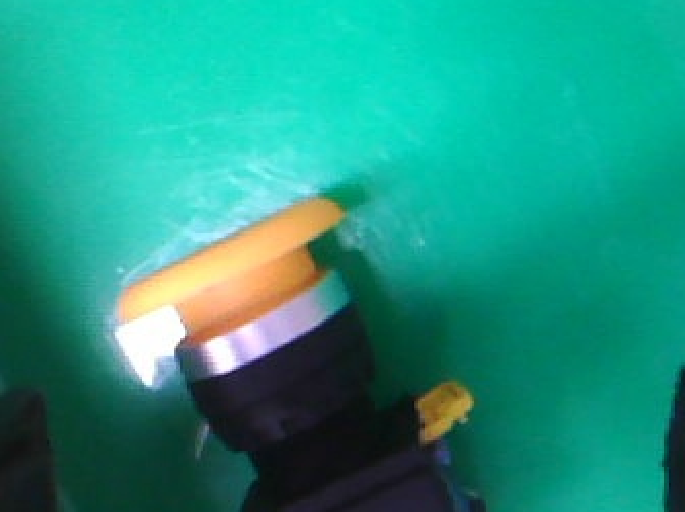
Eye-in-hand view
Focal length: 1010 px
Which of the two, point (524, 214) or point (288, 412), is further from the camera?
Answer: point (524, 214)
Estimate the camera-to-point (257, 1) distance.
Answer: ~7.3 in
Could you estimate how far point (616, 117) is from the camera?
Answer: ~7.1 in
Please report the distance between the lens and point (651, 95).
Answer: ~7.1 in
